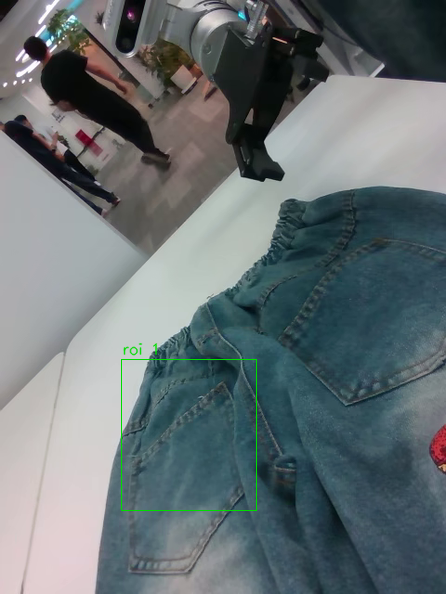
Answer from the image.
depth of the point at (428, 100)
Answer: Approximately 52.1 centimeters.
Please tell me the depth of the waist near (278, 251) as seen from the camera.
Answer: Approximately 50.3 centimeters.
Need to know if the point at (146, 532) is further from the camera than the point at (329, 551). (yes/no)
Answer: Yes.
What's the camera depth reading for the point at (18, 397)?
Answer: Approximately 89.6 centimeters.
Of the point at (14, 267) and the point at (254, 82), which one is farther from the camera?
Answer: The point at (14, 267).
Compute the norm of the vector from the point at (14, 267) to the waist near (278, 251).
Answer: Approximately 51.3 centimeters.
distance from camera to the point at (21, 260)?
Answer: Approximately 85.9 centimeters.
